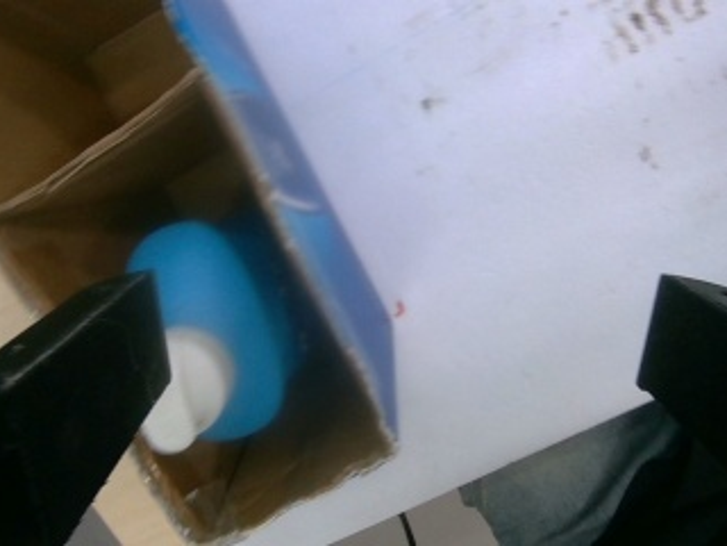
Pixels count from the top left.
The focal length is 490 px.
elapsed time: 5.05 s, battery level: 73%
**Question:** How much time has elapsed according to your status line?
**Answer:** 5.05 s

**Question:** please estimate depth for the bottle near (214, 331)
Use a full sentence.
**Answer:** The bottle near (214, 331) lies at roughly 16.0 cm from the camera.

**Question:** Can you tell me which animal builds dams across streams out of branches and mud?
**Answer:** The beaver

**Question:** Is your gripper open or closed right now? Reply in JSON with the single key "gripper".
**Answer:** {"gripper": "open"}

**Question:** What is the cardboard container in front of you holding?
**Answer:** A blue bottle with a white top

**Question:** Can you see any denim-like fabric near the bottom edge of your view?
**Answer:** Yes, there is some denim-like fabric near the bottom right.

